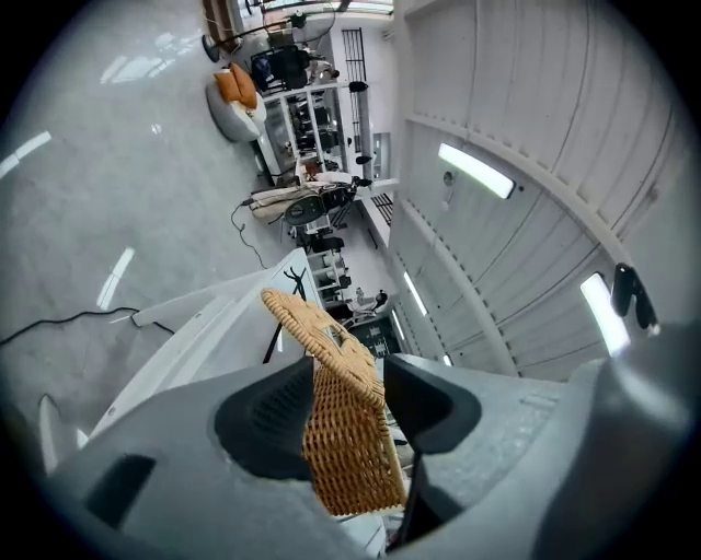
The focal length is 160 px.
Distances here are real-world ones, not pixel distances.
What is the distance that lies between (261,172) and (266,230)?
105.8 centimetres

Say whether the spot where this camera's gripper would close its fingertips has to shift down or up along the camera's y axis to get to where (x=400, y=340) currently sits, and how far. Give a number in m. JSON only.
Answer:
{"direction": "down", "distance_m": 1.946}

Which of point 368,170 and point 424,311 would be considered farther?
point 424,311

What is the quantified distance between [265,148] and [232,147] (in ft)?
2.59

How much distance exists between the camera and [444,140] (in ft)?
6.58

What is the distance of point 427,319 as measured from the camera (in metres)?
4.30

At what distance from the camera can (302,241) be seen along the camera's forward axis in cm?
423.6

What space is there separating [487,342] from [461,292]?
1.00 m

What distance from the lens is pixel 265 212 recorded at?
6.353 ft

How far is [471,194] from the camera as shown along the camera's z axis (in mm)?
1955

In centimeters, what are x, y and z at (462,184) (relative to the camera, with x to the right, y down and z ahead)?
(170.0, -140.4, 204.6)

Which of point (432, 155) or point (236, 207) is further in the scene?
point (432, 155)

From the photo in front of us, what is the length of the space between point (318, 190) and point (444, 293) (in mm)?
3249

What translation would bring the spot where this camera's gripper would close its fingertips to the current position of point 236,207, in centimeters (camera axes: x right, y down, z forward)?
(-125.6, -80.4, 139.7)

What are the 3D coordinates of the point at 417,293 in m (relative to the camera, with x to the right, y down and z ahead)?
(1.640, 0.433, 3.884)

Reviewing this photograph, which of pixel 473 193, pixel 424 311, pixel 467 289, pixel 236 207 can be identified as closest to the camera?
pixel 236 207

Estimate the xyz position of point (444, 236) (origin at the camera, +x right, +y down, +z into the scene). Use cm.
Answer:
(181.1, -76.9, 292.9)

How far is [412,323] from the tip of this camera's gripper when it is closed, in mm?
5511

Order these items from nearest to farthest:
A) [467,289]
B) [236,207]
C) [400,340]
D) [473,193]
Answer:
[236,207] → [473,193] → [467,289] → [400,340]

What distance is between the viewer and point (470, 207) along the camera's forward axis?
2.06 m

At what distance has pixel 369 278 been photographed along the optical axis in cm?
522.1

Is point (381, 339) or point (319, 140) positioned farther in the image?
point (381, 339)

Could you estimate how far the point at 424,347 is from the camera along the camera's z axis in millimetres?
4514

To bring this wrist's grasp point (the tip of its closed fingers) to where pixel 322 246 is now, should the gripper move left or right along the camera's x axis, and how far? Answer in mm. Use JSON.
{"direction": "left", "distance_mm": 749}

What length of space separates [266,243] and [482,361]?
4.17 metres

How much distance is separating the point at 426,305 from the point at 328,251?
306.3cm

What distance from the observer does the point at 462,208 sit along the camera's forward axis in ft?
7.31
